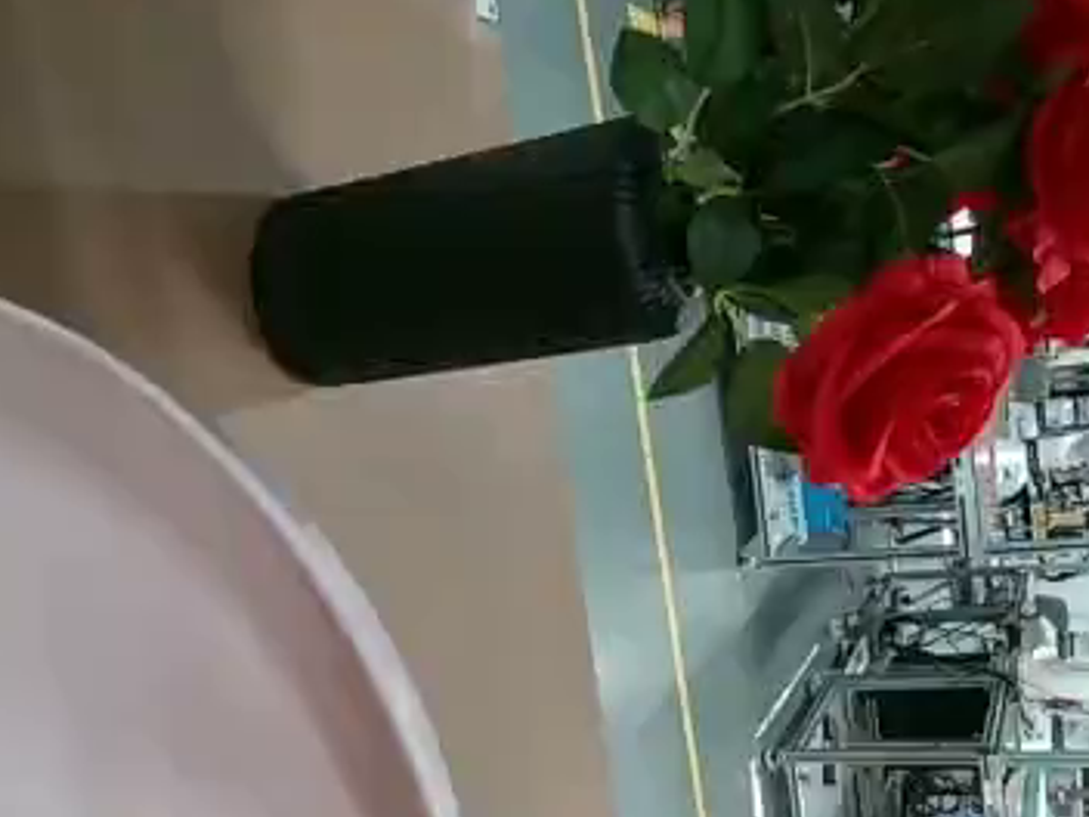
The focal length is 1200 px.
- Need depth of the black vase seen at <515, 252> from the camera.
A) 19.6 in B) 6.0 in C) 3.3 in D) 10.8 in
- A
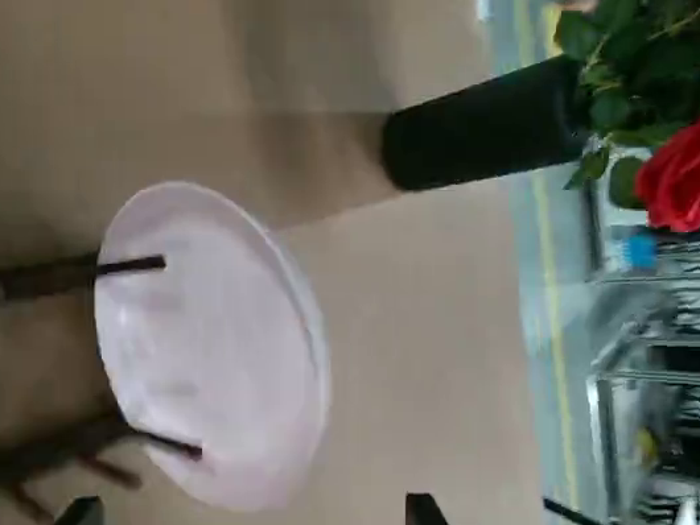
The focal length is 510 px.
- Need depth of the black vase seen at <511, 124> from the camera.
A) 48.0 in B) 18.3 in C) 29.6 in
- B
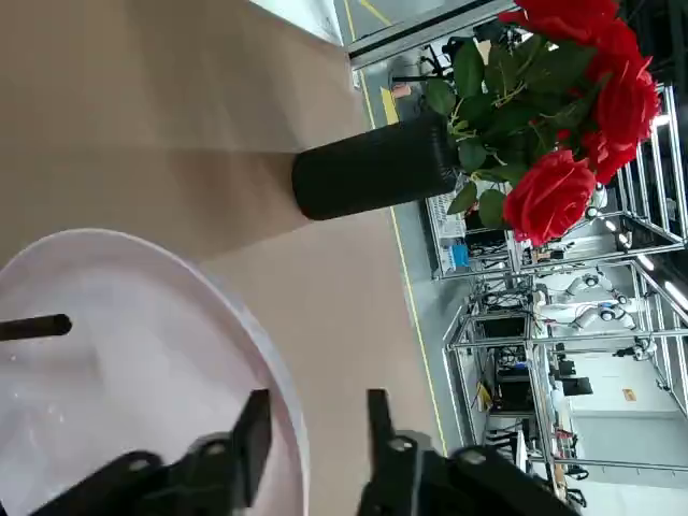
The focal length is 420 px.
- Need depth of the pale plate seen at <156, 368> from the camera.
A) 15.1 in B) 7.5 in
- B
